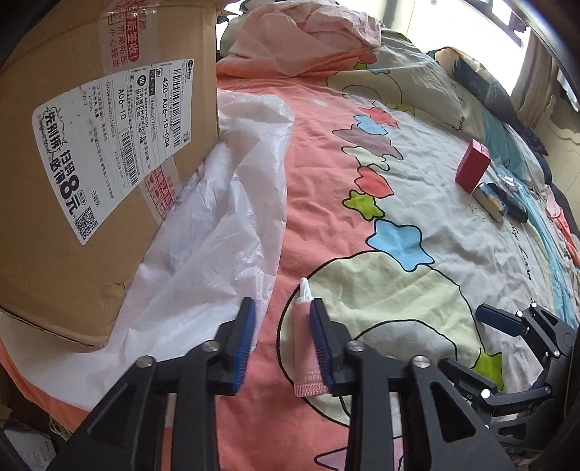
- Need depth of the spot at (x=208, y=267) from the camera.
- Roughly 12.5 centimeters.
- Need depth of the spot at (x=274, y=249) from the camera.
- Roughly 15.1 centimeters.
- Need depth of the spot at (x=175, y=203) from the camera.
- Roughly 16.6 centimeters.
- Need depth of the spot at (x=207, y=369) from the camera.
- Roughly 6.8 centimeters.
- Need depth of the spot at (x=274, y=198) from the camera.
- Roughly 15.9 centimeters.
